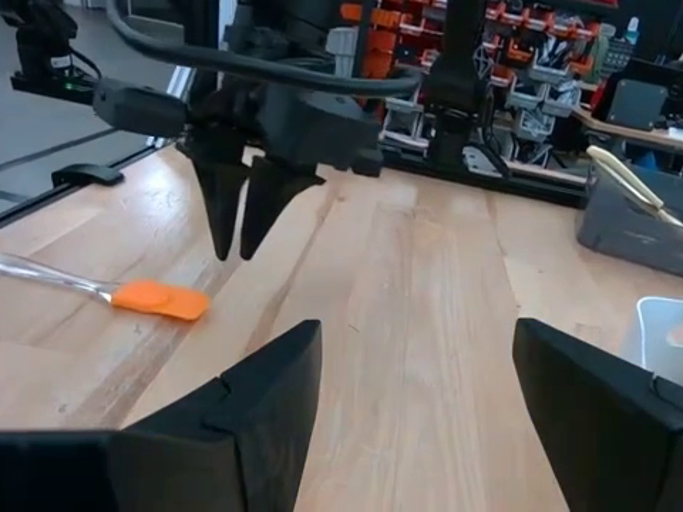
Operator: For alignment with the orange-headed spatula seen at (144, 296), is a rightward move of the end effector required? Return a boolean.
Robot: False
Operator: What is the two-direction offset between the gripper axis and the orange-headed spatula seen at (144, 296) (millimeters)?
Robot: 164mm to the left, 75mm down.
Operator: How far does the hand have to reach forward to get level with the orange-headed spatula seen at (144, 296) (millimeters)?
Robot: Approximately 183mm.
